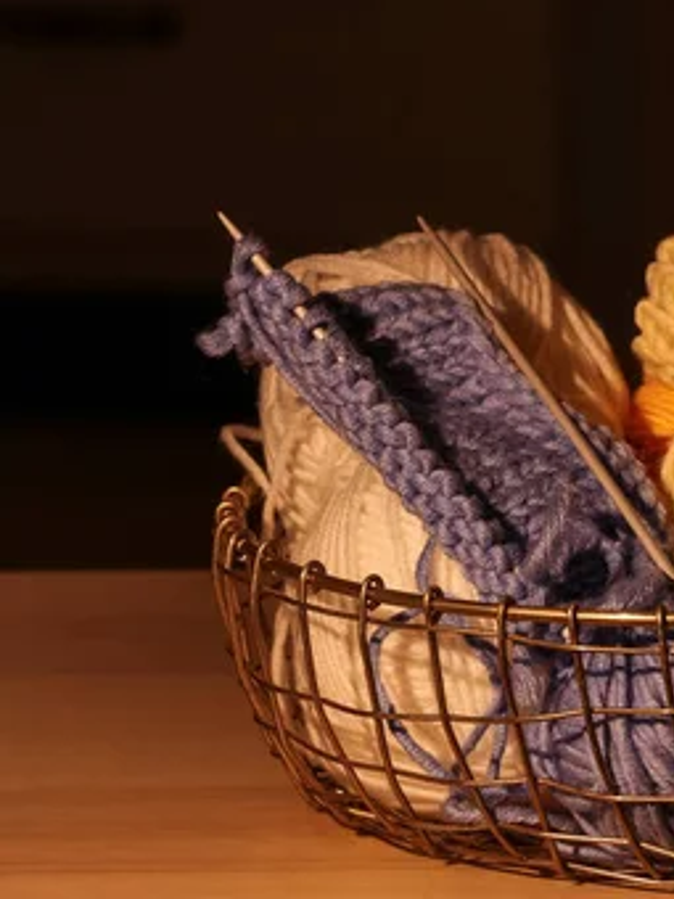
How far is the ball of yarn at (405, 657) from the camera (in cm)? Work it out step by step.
Edges: (337, 479), (500, 782)
Actual size ≈ 8.8 cm
Size in pixels = √((500 - 337)² + (782 - 479)²) = 344 px
Focal length ≈ 5650 px
Distance = focal length × actual size / size in pixels = 5650 × 8.8 / 344 = 144.5 cm
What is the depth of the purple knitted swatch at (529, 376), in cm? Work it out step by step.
Edges: (215, 214), (665, 549)
Actual size ≈ 14.3 cm
Size in pixels = √((665 - 215)² + (549 - 214)²) = 561 px
Distance = focal length × actual size / size in pixels = 5650 × 14.3 / 561 = 144.0 cm
